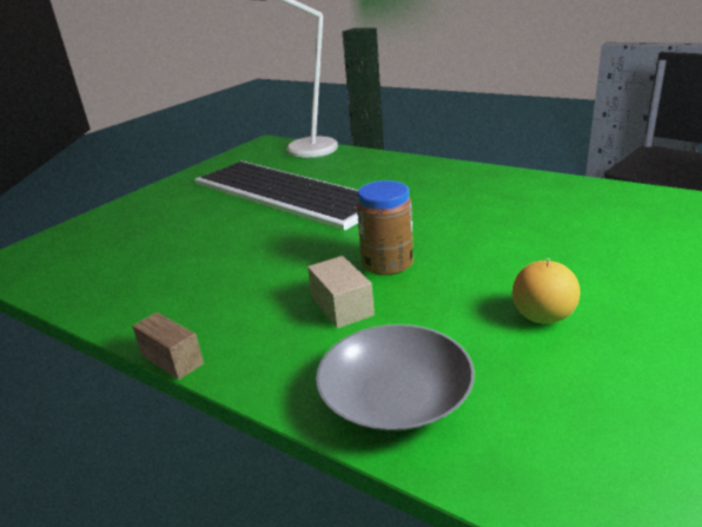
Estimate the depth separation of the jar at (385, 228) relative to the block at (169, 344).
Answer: approximately 13.8 cm
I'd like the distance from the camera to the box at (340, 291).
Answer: approximately 72.0 cm
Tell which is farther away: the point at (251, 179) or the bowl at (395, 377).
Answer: the point at (251, 179)
